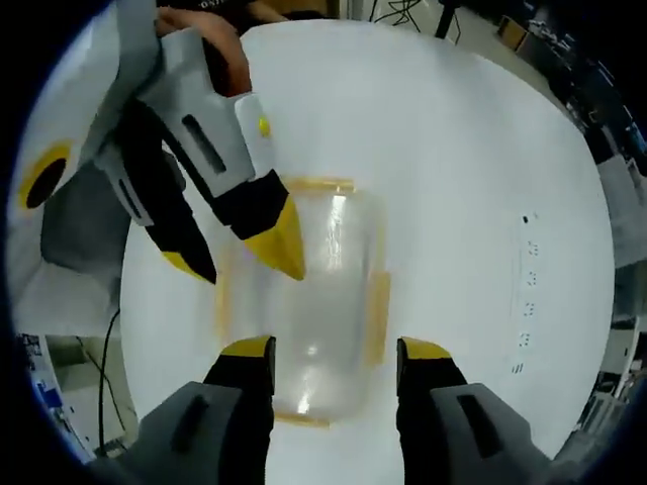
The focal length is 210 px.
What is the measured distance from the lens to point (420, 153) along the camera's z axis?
0.739ft

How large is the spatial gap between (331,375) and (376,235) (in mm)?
150

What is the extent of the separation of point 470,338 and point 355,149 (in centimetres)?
25.5

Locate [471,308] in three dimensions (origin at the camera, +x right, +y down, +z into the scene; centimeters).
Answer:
(15.7, 7.1, 19.3)

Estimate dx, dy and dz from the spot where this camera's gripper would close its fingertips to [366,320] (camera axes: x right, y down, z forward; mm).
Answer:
(24, 18, 68)

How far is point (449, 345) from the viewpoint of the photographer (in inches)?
7.38

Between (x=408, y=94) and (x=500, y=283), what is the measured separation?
290mm

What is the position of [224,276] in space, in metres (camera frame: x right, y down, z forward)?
(-0.113, 0.033, 0.207)

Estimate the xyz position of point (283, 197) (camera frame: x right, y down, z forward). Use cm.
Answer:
(-1.9, -2.0, 8.5)

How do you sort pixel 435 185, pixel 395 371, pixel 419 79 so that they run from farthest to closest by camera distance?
pixel 419 79 > pixel 435 185 > pixel 395 371

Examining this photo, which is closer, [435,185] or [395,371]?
[395,371]

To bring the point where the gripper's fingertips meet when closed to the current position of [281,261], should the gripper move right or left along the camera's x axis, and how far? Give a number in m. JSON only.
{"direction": "left", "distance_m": 0.035}

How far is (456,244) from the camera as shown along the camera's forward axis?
0.675 ft

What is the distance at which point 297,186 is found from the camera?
220mm

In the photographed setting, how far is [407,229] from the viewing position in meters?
0.210

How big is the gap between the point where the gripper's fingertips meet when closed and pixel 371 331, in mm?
78

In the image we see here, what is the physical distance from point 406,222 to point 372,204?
0.041 metres

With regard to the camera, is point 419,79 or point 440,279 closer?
point 440,279

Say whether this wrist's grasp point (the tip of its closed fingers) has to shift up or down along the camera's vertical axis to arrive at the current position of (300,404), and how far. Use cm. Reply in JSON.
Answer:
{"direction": "down", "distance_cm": 11.7}

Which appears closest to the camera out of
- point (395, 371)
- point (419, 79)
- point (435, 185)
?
point (395, 371)

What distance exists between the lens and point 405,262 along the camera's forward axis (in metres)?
0.204

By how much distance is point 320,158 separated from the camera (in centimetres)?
22.4

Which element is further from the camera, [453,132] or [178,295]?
[453,132]

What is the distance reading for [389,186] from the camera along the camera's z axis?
21.7 centimetres

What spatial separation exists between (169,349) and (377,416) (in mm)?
267

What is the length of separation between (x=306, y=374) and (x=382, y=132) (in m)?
0.286

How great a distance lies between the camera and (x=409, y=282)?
0.201 metres
